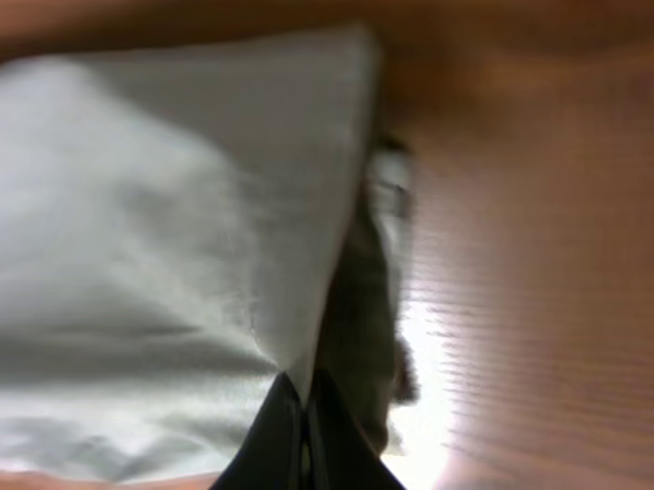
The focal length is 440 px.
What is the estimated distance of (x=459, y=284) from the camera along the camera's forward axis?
0.663ft

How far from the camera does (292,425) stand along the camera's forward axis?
0.229ft

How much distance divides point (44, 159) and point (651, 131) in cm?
28.7

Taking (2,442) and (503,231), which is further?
(2,442)

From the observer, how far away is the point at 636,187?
17.2 cm

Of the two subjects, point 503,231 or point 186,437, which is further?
point 186,437

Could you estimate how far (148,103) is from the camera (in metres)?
0.210

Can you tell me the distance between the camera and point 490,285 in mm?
198

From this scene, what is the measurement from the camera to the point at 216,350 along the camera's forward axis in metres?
0.246

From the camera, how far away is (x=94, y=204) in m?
0.240

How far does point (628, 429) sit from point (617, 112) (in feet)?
0.447

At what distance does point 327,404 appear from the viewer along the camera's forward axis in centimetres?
7.5

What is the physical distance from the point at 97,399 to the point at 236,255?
0.149m

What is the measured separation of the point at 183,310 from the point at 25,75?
0.152 meters

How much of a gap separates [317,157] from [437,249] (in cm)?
6.7

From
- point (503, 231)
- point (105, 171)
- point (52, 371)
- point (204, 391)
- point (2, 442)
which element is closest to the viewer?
point (503, 231)

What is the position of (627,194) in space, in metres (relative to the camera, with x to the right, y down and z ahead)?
(0.114, -0.019, 0.174)

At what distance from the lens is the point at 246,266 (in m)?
0.226

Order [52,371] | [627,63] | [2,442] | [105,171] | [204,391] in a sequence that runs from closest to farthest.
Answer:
[627,63] → [105,171] → [204,391] → [52,371] → [2,442]

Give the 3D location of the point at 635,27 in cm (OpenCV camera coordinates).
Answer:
(10.7, -7.5, 15.8)

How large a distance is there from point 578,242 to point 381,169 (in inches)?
3.32

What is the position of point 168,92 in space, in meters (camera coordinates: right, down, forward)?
(-0.076, -0.073, 0.207)

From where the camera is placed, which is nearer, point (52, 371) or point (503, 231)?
point (503, 231)
